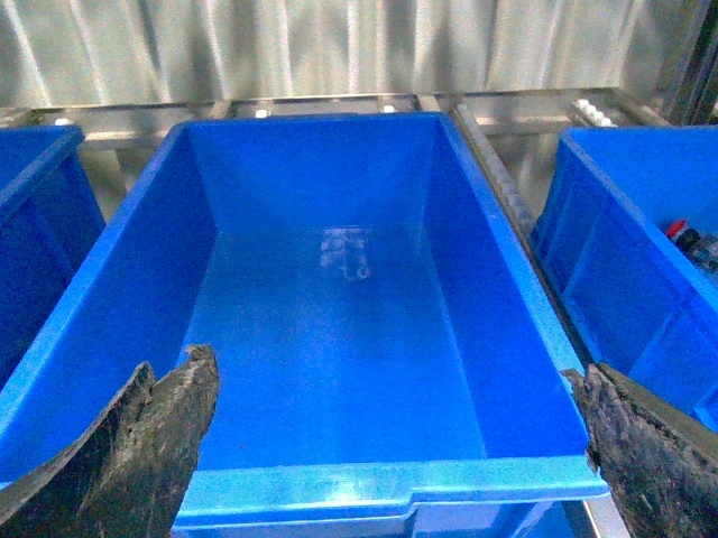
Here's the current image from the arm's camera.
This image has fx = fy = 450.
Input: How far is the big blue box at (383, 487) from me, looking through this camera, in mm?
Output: 220
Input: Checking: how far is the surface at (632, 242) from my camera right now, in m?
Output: 0.410
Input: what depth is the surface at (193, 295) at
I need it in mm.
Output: 579
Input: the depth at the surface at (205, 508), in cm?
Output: 21.5
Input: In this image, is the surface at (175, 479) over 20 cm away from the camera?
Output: No
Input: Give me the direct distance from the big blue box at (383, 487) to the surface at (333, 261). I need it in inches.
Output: 17.5
